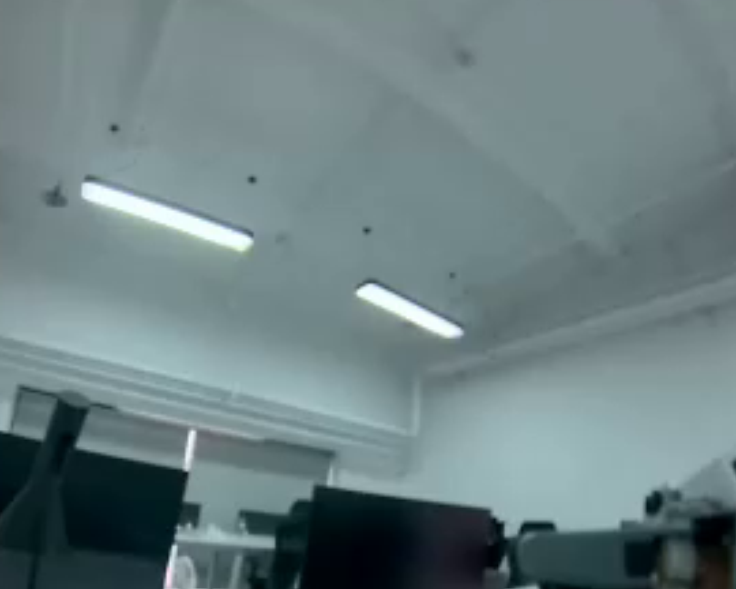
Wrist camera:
<question>Of the point at column 23, row 372 and the lamp seen at column 42, row 473, which sits deeper in the scene?</question>
<answer>The point at column 23, row 372</answer>
<question>I'm trying to tell which is farther from the camera, the point at column 323, row 320 or the point at column 263, row 214.</question>
<answer>The point at column 323, row 320</answer>
<question>Depth check: which is nearer the camera, the point at column 388, row 464 or the point at column 170, row 396?</question>
<answer>The point at column 170, row 396</answer>
<question>So how far is the point at column 23, row 372 from the point at column 263, row 214?</question>
<answer>Approximately 2.56 meters</answer>
<question>Let me know the depth of the point at column 118, row 64.</question>
<answer>Approximately 2.27 meters</answer>
<question>What's the camera's distance to the point at column 205, row 178?</question>
<answer>Approximately 3.21 meters</answer>
